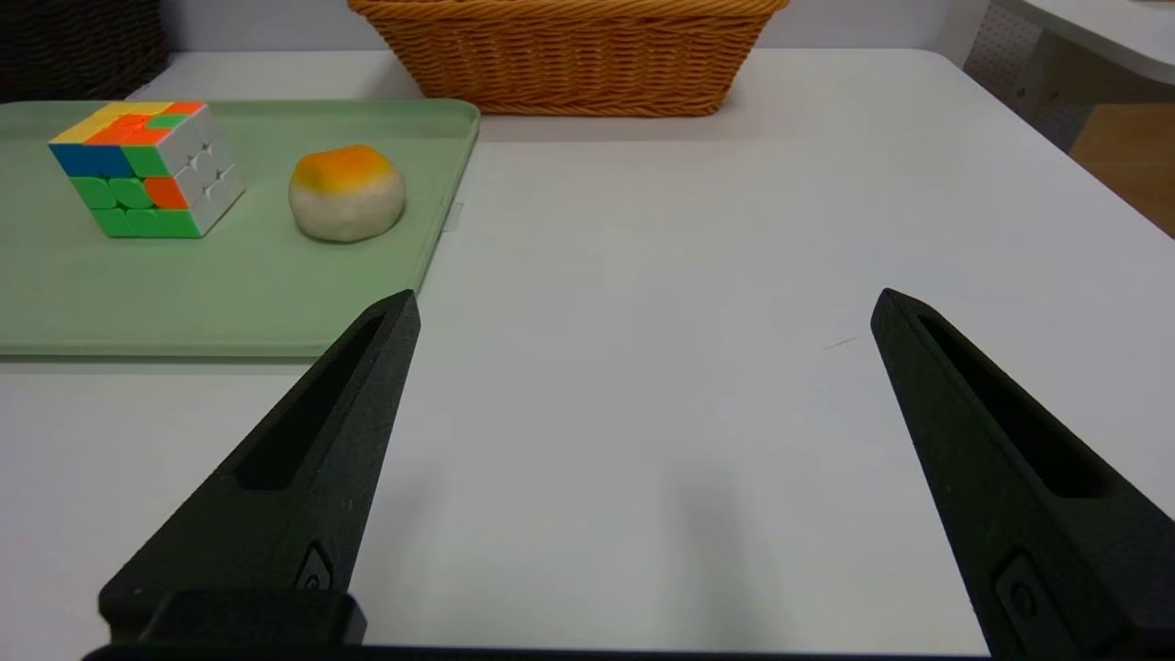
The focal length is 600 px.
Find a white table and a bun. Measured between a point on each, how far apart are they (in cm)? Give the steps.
White table: at (697, 274), depth ≈ 31.0 cm
Bun: at (347, 192), depth ≈ 31.1 cm
Offset across the image ≈ 18.8 cm
Depth offset = 31.1 − 31.0 = 0.1 cm
Total distance = √(offset across the image² + depth offset²) = √(18.8² + 0.1²) = 18.8 cm
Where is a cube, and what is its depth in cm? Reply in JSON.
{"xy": [147, 167], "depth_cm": 30.1}
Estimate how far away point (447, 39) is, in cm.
40.3
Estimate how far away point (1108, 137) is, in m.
1.698
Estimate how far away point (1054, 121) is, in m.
0.897
